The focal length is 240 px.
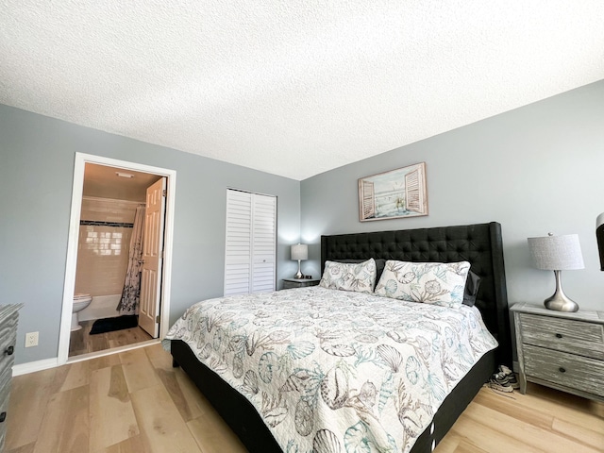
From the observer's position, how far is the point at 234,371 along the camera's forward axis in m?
1.40

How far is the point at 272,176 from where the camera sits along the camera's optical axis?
4.17m

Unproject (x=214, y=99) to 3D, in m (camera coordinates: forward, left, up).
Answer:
(2.14, 0.77, 1.12)

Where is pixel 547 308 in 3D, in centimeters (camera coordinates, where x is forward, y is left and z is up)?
(186, -188, -62)

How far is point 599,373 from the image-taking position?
61.4 inches

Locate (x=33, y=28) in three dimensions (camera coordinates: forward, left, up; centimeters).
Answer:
(145, 159, 117)

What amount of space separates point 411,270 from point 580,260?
44.6 inches

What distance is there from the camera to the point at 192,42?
61.6 inches

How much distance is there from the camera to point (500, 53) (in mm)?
1634

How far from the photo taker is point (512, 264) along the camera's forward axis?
87.5 inches

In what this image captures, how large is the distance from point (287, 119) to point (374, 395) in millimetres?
2347

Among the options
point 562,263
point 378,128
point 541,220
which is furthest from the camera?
point 378,128

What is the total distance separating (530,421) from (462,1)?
2.51m

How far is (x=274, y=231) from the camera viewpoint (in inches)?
163

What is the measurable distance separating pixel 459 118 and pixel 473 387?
2.35 m

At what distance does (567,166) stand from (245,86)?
8.94 feet

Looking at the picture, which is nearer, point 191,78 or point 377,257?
point 191,78

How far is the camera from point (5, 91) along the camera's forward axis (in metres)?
2.02

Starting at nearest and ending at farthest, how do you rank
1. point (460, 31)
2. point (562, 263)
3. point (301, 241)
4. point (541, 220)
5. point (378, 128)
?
point (460, 31) → point (562, 263) → point (541, 220) → point (378, 128) → point (301, 241)

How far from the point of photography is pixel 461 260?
2.40m

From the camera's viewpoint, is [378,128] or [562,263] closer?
[562,263]

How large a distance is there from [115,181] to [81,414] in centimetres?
337

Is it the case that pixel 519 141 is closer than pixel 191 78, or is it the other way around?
pixel 191 78
